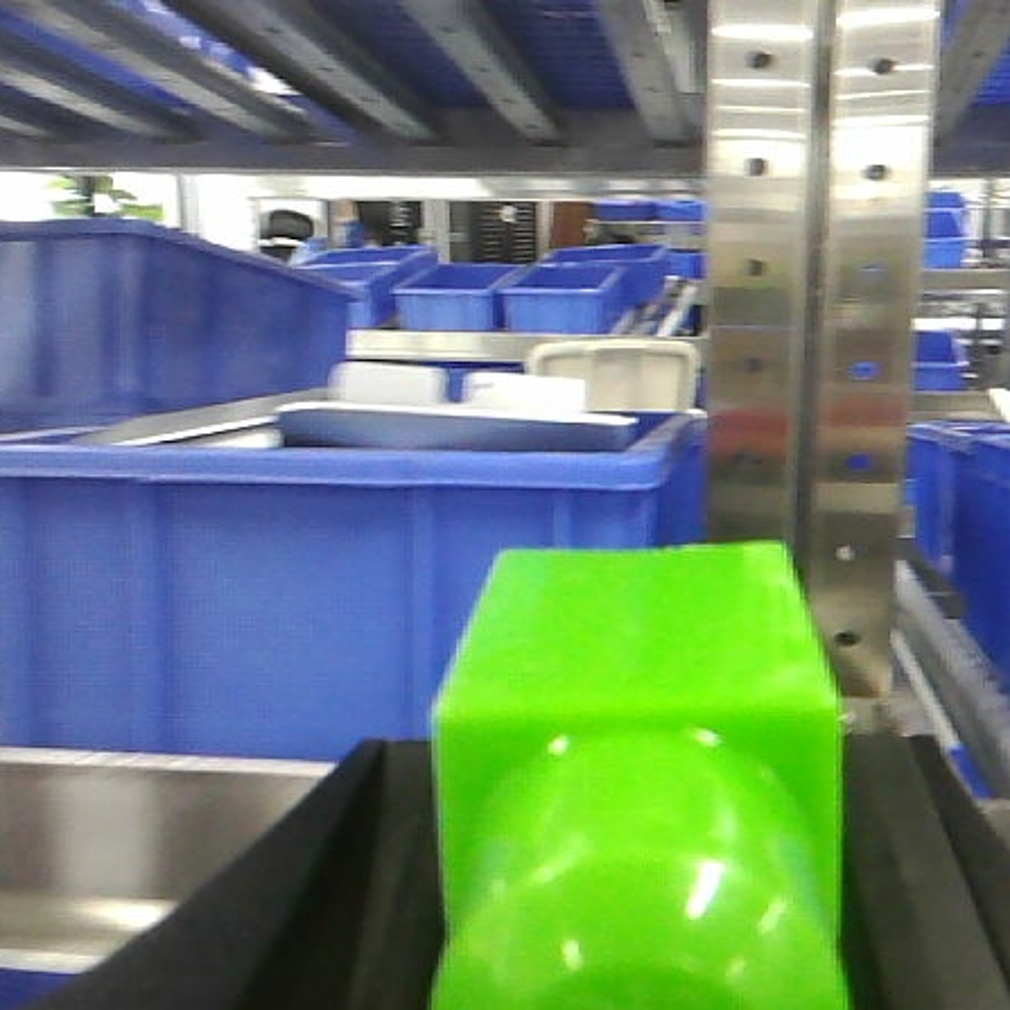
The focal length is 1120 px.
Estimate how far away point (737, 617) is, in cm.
10.0
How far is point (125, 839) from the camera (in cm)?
56.0
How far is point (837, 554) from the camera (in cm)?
57.2
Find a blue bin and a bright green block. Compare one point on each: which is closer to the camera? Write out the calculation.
Blue bin: at (353, 554), depth: about 51.0 cm
Bright green block: at (640, 744), depth: about 8.5 cm
Depths: 8.5 < 51.0
Closer: bright green block
